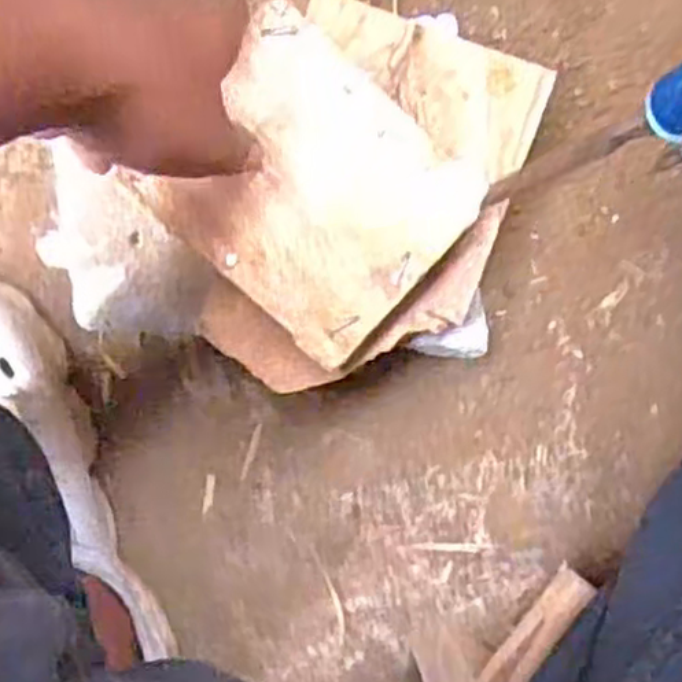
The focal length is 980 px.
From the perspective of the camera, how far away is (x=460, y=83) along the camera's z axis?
463mm

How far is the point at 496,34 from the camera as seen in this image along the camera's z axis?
549 mm

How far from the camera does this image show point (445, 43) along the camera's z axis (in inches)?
18.19

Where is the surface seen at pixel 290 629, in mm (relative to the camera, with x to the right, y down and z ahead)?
(-31, 175, 591)

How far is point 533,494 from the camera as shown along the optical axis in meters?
0.595

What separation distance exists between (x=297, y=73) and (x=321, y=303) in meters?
0.099

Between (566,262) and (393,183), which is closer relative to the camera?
(393,183)

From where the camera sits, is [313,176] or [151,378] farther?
[151,378]

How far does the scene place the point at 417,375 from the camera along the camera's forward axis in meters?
0.588

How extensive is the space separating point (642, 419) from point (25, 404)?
1.161 ft

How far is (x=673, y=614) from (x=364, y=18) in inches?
11.48

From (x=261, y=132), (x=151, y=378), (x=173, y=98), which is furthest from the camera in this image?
(x=151, y=378)

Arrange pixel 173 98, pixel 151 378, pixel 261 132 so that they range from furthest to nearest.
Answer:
pixel 151 378 → pixel 261 132 → pixel 173 98

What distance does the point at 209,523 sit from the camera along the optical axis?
1.895ft

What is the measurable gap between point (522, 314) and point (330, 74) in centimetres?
21.4

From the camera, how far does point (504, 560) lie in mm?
602

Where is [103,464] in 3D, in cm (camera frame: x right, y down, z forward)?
(-13.8, 7.2, 56.6)

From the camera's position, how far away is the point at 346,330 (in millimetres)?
437

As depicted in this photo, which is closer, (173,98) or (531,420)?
(173,98)

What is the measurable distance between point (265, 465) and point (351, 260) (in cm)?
18.7

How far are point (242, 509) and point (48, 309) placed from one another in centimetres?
16.2

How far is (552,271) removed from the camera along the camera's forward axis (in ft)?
1.889

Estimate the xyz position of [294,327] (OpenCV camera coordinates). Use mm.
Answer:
(-21, -6, 436)
